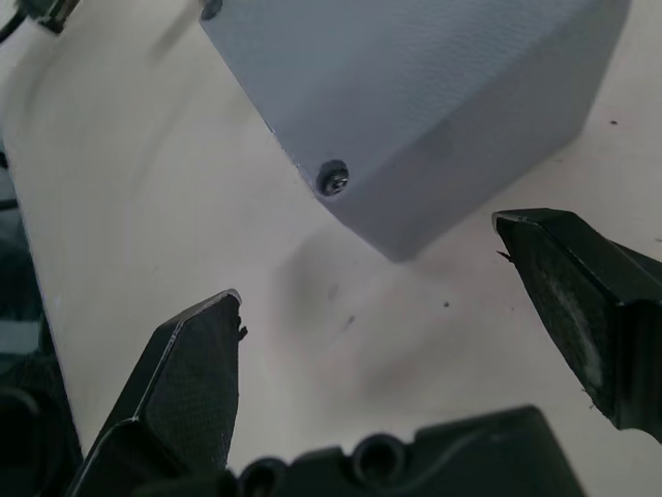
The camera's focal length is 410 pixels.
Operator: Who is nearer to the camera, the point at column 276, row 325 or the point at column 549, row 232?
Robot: The point at column 549, row 232
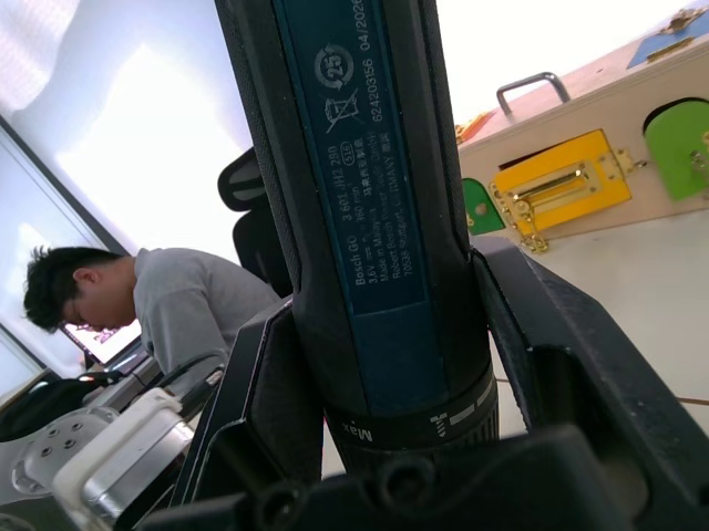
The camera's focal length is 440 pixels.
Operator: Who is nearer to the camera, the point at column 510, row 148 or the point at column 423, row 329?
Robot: The point at column 423, row 329
